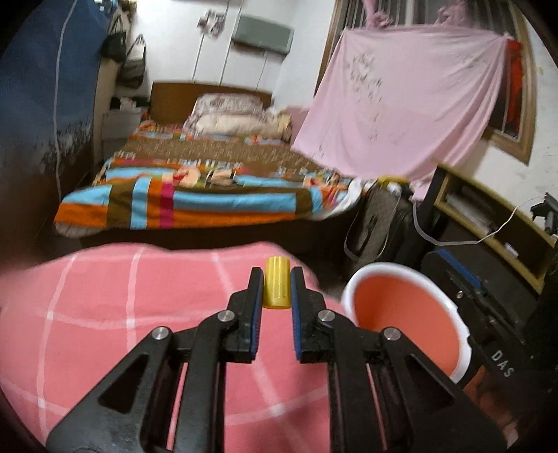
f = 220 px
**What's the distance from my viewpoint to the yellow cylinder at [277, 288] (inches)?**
4.4 in

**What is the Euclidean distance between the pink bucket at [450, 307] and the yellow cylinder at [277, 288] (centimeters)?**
41.7 cm

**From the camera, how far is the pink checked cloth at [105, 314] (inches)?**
5.8 in

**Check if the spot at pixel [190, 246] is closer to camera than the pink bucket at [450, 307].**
no

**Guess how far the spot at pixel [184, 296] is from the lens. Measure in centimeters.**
19.3 cm

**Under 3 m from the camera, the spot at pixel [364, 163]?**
yes

